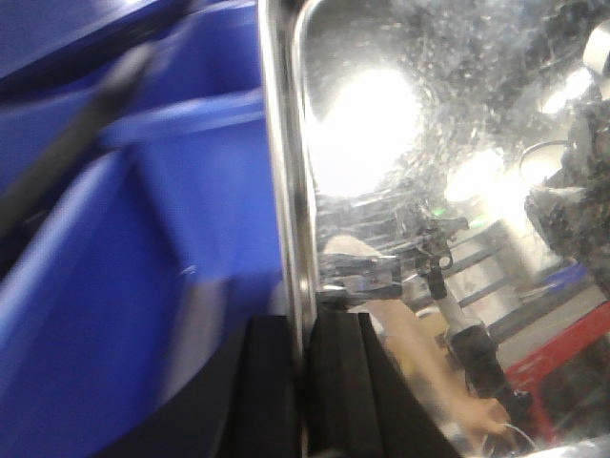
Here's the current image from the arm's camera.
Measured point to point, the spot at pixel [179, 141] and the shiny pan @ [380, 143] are 249 mm apart.
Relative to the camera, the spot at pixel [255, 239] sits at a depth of 438 mm.
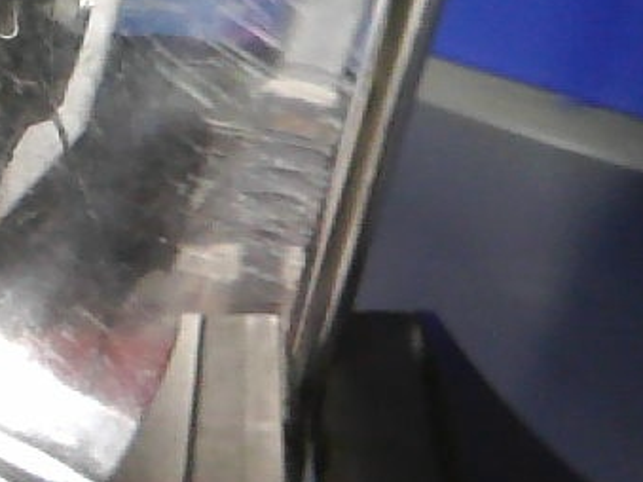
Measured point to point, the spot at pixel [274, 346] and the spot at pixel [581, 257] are 227 mm apart.
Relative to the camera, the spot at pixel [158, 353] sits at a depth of 150 mm.
